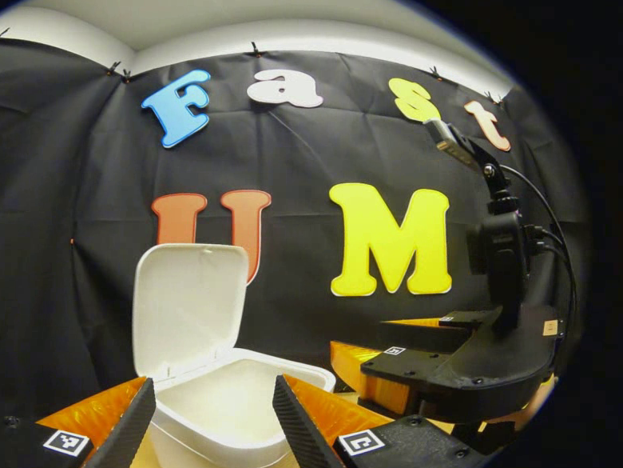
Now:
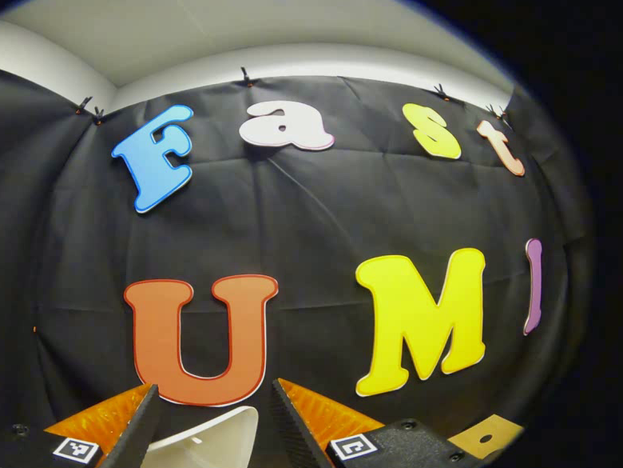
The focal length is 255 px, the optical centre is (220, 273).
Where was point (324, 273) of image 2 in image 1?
[307, 193]
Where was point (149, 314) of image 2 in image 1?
[172, 218]
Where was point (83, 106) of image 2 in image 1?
[113, 68]
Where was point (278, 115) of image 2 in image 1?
[279, 80]
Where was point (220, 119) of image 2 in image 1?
[233, 81]
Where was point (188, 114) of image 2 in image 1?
[207, 76]
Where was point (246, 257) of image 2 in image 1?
[248, 178]
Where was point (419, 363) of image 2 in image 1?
[386, 275]
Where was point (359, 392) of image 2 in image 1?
[334, 291]
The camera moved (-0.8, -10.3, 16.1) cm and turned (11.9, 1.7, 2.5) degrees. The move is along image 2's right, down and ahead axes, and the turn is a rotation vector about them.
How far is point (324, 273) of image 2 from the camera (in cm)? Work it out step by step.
Same point in image 1: (307, 193)
Lens distortion: too large to triangulate
Depth by eye ~ 42.0 cm
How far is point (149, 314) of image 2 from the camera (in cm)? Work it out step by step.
Same point in image 1: (172, 218)
Lens distortion: too large to triangulate
Depth by eye ~ 47.4 cm
